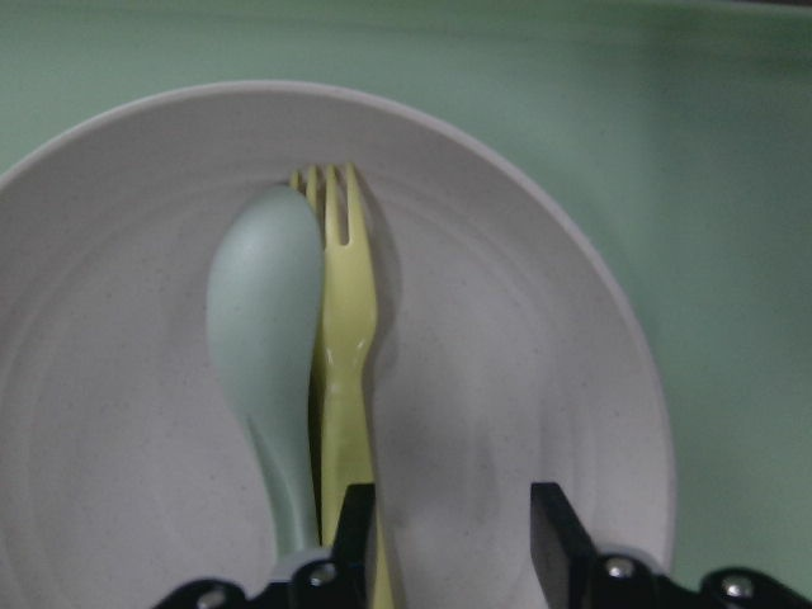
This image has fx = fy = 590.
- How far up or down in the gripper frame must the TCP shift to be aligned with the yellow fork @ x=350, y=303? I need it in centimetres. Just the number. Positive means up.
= 5.8
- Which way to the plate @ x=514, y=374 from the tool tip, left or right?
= right
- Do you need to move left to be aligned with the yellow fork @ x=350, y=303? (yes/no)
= Yes.
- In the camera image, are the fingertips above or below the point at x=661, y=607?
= Above.
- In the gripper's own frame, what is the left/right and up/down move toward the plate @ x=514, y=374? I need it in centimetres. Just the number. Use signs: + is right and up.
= (1.8, 3.7)
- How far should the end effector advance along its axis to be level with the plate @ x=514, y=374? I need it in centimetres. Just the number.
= 1.3
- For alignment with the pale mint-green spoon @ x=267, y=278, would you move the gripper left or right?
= left
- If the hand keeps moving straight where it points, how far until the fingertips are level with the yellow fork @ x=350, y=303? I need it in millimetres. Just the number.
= 8
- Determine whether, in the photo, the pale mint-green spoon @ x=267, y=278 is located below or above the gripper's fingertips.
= Above.
